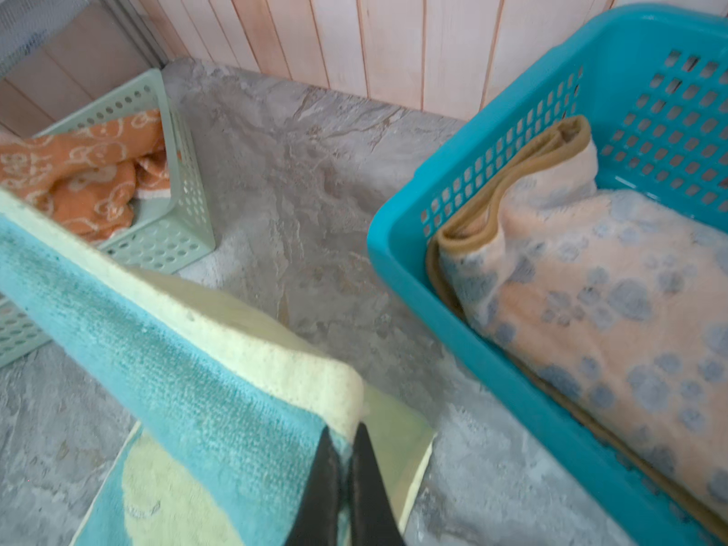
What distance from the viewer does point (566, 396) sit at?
216 millimetres

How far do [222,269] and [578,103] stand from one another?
359 mm

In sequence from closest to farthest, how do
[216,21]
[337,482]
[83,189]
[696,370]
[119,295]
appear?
[337,482] → [119,295] → [696,370] → [83,189] → [216,21]

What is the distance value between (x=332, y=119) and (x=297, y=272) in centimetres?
20.7

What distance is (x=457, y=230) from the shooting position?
0.215m

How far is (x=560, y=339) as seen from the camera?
22.4 cm

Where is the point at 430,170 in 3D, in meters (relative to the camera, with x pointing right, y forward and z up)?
(0.042, 0.202, 0.063)

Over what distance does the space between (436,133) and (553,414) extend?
297 millimetres

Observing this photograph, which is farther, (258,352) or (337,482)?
(258,352)

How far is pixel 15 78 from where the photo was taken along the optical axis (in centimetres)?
43.7

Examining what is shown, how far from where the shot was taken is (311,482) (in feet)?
0.231

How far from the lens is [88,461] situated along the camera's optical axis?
0.884 ft

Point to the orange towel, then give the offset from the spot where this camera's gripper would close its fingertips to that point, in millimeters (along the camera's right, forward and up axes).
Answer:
[67,165], offset (-345, 241, 169)

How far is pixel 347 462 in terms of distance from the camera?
0.079 meters

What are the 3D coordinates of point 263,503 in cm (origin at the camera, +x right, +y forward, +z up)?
(-3.3, 9.8, -7.0)

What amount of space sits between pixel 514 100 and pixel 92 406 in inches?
17.74

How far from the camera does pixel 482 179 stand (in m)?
0.226

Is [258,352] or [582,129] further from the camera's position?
[582,129]
